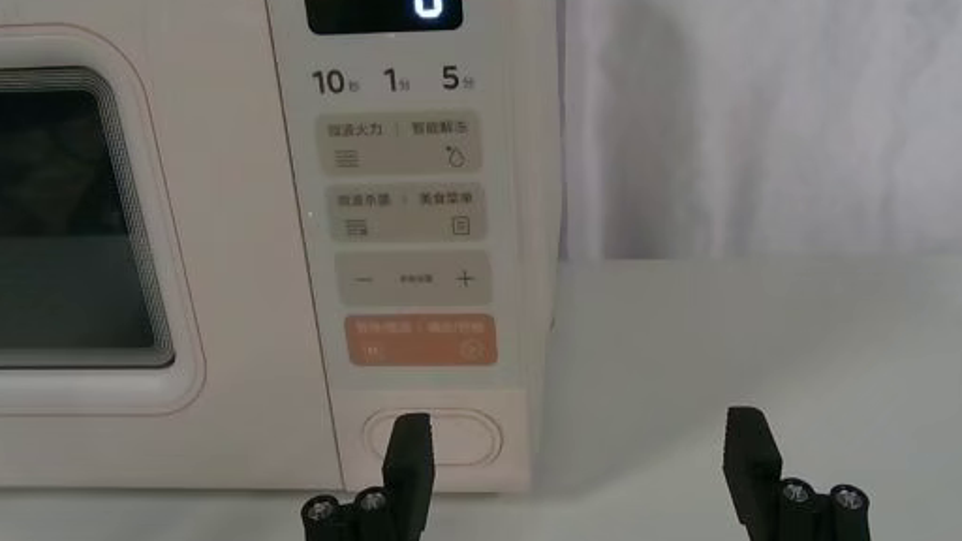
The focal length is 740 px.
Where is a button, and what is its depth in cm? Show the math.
Position in the image: (376, 277)
Opposite edges: (339, 281), (489, 278)
Size in the image = sqrt((489 - 339)**2 + (281 - 278)**2) = 150 px
Actual size ~ 5.7 cm
Distance = focal length * actual size / size in the image = 740 * 5.7 / 150 = 28.1 cm
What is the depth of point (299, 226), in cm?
27.5
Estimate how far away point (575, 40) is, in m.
0.586
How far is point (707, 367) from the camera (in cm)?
41.9
